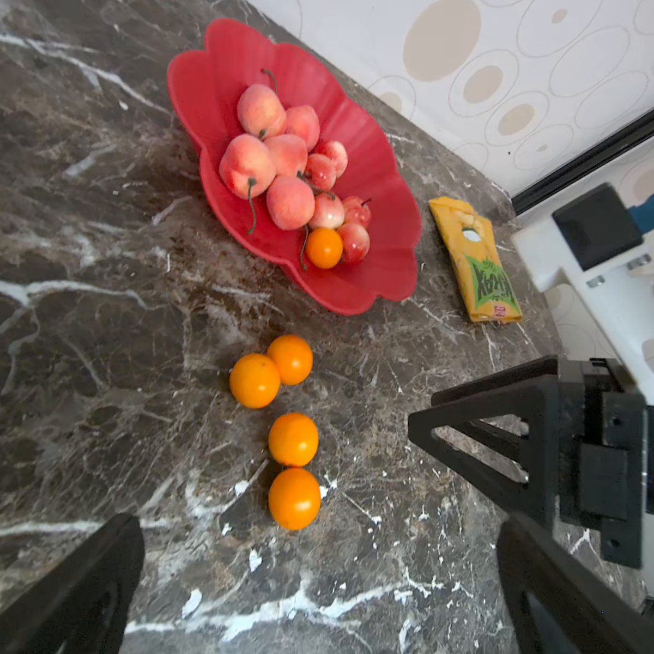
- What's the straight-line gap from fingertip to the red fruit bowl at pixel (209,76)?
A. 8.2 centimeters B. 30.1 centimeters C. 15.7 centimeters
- B
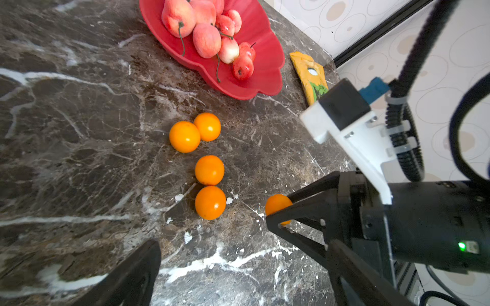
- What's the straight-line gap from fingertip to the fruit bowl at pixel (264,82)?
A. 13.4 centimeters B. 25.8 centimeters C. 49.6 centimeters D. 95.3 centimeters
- B
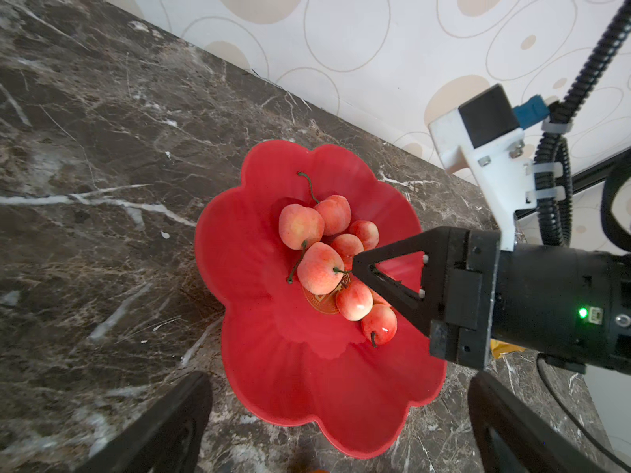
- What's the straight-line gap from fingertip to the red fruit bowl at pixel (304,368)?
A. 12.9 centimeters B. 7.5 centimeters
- A
